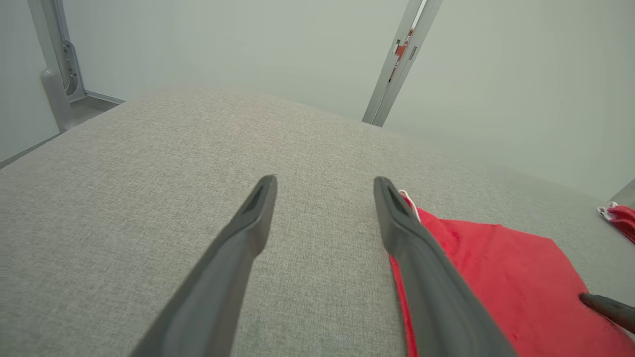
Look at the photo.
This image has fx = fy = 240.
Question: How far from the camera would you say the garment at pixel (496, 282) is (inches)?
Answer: Approximately 8.5 in.

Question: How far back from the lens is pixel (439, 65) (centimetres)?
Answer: I'd say 67.9 cm.

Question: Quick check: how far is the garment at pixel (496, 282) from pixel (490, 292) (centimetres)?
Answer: Roughly 1.7 cm in a straight line.

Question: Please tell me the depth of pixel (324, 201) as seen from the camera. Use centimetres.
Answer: The depth is 25.1 cm.

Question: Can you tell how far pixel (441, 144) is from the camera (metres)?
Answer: Maybe 0.806 m.

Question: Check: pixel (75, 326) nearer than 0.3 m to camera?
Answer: Yes.

